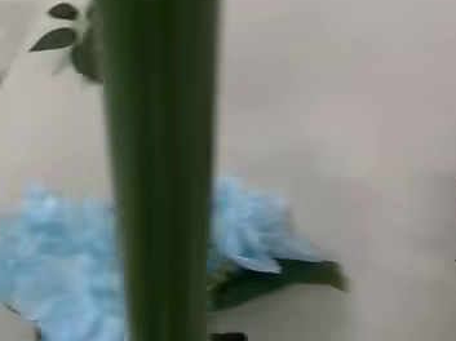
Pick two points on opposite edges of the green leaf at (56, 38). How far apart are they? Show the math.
Real span ~ 5.1 cm
Endpoints: (35, 44), (76, 34)
Span in pixels = sqrt((76 - 35)**2 + (44 - 34)**2) = 42 px
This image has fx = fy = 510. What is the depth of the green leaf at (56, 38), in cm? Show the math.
Depth = focal length * real span / span in pixels = 510 * 5.1 / 42 = 61.9 cm
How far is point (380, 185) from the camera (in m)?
0.320
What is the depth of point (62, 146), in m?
0.537
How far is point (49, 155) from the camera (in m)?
0.544
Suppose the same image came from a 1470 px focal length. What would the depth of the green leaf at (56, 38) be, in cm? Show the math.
Depth = focal length * real span / span in pixels = 1470 * 5.1 / 42 = 178.5 cm
